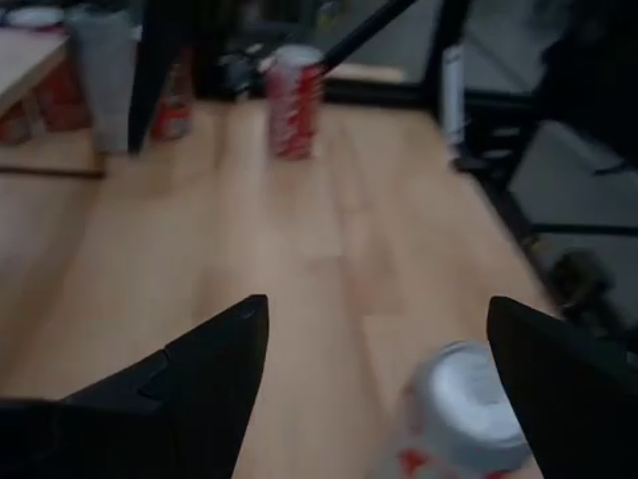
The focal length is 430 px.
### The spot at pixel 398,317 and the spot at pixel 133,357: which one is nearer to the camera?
spot at pixel 133,357

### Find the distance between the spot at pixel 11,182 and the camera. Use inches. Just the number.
18.1

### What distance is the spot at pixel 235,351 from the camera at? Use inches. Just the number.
3.3

